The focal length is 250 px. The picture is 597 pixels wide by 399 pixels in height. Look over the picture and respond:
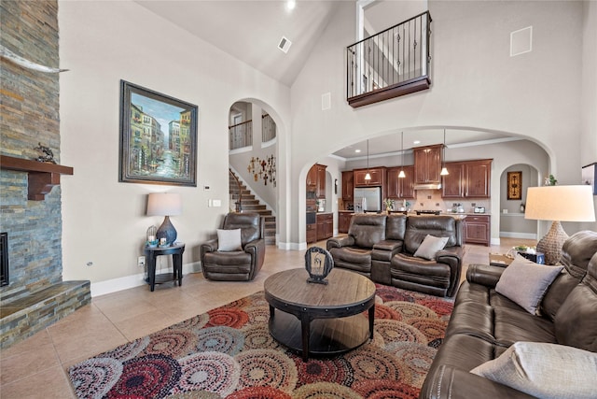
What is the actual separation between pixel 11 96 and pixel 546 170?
9.82m

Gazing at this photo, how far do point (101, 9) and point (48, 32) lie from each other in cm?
78

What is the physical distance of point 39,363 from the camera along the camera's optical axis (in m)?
1.87

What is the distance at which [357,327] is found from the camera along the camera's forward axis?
2.25 meters

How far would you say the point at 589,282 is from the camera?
1.50 m

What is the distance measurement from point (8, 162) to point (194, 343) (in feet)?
7.58

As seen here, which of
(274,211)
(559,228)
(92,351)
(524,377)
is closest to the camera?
(524,377)

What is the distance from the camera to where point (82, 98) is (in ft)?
10.2

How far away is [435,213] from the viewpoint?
7.28m

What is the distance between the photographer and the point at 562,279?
1.75 m

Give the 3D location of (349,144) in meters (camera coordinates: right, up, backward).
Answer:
(1.09, 1.18, -5.38)

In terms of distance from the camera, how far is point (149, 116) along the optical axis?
3.72 metres

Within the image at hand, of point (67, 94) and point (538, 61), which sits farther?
point (538, 61)

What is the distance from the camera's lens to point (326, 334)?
212cm

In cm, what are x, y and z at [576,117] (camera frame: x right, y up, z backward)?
(360, 106, -324)

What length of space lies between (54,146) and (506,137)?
9.13 m

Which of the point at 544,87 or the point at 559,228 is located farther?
the point at 544,87

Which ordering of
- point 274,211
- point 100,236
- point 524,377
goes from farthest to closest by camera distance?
point 274,211
point 100,236
point 524,377

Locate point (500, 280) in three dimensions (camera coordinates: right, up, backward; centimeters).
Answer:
(170, -68, -211)

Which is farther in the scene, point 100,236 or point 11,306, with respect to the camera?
point 100,236

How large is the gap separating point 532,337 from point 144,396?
92.7 inches

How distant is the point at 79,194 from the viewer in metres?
3.08

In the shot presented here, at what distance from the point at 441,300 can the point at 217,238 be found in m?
3.33
